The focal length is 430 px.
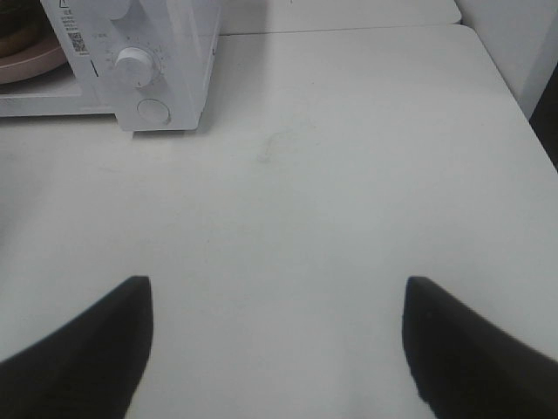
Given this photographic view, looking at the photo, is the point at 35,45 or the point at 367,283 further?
the point at 35,45

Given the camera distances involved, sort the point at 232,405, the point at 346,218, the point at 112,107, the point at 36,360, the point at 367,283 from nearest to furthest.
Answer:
the point at 36,360
the point at 232,405
the point at 367,283
the point at 346,218
the point at 112,107

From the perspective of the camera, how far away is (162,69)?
460 millimetres

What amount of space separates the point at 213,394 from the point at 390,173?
11.20 inches

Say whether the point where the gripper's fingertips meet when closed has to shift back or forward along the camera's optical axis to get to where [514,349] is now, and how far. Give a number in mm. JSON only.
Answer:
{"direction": "back", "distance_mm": 37}

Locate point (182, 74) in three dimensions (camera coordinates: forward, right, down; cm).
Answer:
(46.6, -10.3, -12.5)

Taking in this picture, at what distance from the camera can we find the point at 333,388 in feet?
1.095

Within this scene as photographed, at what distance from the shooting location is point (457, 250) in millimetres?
408

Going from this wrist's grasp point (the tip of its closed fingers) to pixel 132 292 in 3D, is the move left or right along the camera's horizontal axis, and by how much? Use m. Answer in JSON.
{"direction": "left", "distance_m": 0.034}

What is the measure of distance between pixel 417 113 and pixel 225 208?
27.1 cm

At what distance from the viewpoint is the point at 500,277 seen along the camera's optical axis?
38.8 cm

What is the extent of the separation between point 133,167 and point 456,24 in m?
0.527

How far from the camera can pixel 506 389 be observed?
0.242 ft

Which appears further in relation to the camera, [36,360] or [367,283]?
[367,283]

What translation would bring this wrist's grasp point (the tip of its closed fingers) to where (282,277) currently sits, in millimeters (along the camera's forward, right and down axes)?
(279, 2, 47)

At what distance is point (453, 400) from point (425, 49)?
0.627 m

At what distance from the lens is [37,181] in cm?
49.9

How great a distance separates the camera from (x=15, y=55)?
22.10 inches

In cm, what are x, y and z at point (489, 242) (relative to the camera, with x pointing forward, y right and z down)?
(41.3, 19.8, 4.7)

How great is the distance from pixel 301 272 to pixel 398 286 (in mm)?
87

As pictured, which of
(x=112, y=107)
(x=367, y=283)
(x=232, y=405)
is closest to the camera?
(x=232, y=405)

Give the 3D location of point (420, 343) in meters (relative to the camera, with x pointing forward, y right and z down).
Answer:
(0.109, 0.035, 0.038)

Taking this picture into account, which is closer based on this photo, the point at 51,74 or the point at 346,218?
the point at 346,218

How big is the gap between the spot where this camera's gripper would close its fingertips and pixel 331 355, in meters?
0.253

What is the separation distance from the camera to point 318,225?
0.435 meters

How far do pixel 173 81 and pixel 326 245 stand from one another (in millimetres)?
240

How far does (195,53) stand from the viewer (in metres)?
0.512
